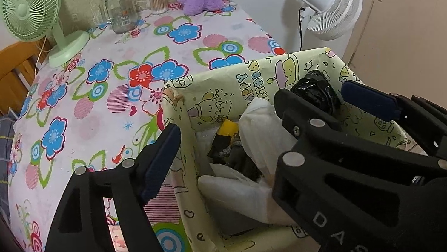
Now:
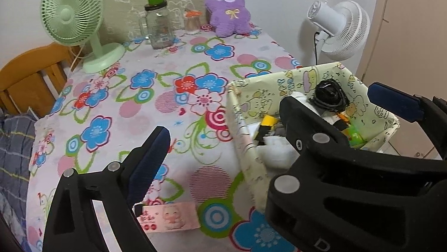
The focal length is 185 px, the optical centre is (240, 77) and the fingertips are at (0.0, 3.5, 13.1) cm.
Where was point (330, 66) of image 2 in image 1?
[315, 53]
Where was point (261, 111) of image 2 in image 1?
[218, 115]
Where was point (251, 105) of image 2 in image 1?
[202, 109]
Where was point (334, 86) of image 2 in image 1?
[317, 86]
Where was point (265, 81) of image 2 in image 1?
[218, 78]
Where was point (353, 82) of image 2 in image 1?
[346, 77]
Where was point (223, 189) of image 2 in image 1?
[173, 212]
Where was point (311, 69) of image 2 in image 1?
[288, 58]
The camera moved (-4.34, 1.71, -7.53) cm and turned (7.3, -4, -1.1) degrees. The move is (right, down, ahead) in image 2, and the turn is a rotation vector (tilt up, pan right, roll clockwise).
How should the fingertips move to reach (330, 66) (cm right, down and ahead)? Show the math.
Same point in image 1: (315, 53)
Lens distortion: small
With the camera's turn undone = (315, 53) rotated by (-7.3, 4, 1.1) degrees = (330, 78)
Parallax in y = 78 − 66 = 12 px
Pixels from centre = 78 − 77 = 1 px
Depth = (focal length × move down − pixels from centre × move ahead) ÷ parallax = (185 × 1.71 − 1 × (-7.53)) ÷ 12 = (316.35 − (-7.53)) ÷ 12 = 323.88 ÷ 12 = 27.0 cm
Right of the camera ≈ 14.3 cm
Down from the camera ≈ -1.7 cm
From the fingertips = (right, down, depth) − fingertips = (14.3, -1.7, 27.0) − (0.0, 3.5, 13.1) = (14.3, -5.2, 13.9) cm
If I closed now, would that point be between the fingertips? no
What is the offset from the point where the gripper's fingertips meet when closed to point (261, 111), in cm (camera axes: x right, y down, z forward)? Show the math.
Same point in image 1: (218, 115)
Lens distortion: small
With the camera's turn undone = (218, 115) rotated by (-7.3, 4, 1.1) degrees = (230, 140)
Parallax in x = 230 − 261 = -31 px
Pixels from centre = 230 − 240 = -10 px
Depth = (focal length × move right − pixels from centre × move ahead) ÷ parallax = (185 × (-4.34) − (-10) × (-7.53)) ÷ (-31) = (-802.9 − 75.3) ÷ (-31) = -878.2 ÷ (-31) = 28.3 cm
Right of the camera ≈ 3.2 cm
Down from the camera ≈ 5.4 cm
From the fingertips = (right, down, depth) − fingertips = (3.2, 5.4, 28.3) − (0.0, 3.5, 13.1) = (3.2, 1.9, 15.2) cm
If I closed now, would that point be between the fingertips? no
